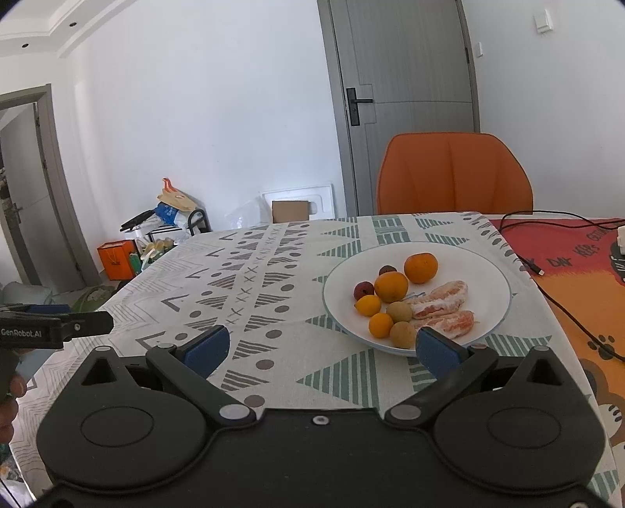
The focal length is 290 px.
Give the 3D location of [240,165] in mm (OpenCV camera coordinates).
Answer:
(-540, -622, 1834)

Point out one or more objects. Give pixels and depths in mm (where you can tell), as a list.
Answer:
- red-orange mat (577,250)
- black cable (566,312)
- white plate (484,273): 311 mm
- orange chair (453,172): 792 mm

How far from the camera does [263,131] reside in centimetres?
171.1

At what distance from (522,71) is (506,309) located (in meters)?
1.25

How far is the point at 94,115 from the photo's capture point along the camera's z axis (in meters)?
1.72

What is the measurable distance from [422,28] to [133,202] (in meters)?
2.48

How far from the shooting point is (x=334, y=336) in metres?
0.30

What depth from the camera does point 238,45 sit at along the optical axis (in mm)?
1452

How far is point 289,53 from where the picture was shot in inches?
57.33

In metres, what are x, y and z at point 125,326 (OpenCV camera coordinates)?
(-0.296, 0.101, 0.361)

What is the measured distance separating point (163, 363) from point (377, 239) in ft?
1.49

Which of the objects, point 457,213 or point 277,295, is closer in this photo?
point 277,295

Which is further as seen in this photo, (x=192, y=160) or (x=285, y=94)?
(x=192, y=160)

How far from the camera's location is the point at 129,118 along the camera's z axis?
1.73 metres

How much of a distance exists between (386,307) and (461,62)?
177.3cm

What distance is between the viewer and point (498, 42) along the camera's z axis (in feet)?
3.04

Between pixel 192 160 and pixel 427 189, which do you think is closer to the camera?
pixel 427 189

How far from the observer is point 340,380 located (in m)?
0.25
